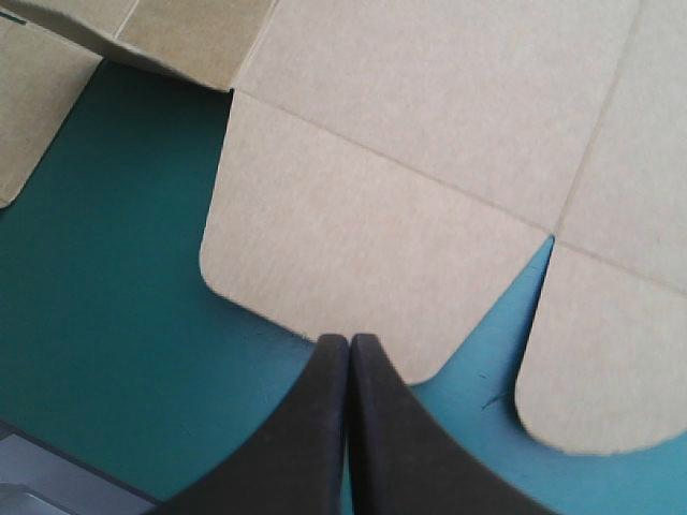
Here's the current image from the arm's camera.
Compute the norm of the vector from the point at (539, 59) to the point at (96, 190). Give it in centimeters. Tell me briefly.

Somewhere around 24.6 cm.

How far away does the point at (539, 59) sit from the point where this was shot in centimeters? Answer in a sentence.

I'd say 28.0 cm.

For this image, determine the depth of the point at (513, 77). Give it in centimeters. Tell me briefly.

27.9 cm from the camera.

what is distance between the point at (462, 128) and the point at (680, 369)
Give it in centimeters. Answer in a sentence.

That's roughly 14.9 cm.

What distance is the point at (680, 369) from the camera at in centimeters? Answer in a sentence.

The point at (680, 369) sits about 23.7 cm away.

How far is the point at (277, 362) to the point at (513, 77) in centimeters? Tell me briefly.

Around 19.0 cm.

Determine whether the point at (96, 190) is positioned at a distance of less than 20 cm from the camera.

no

